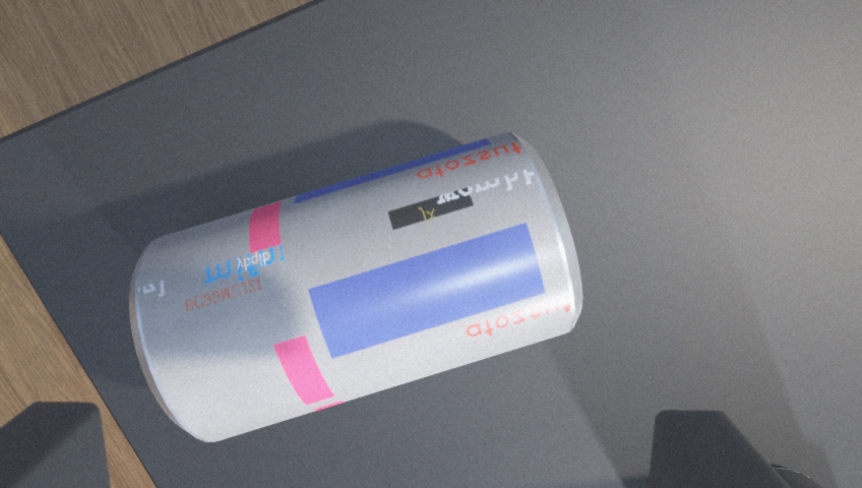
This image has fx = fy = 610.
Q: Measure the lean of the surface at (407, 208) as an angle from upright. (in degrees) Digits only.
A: 47
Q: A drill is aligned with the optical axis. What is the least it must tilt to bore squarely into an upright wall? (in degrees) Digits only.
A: 77
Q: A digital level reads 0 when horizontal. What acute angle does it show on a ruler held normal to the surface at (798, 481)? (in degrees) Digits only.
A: 0
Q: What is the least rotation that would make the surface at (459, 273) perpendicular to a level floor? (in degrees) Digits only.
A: 83
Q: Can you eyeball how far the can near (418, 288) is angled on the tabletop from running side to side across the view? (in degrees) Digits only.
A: 16
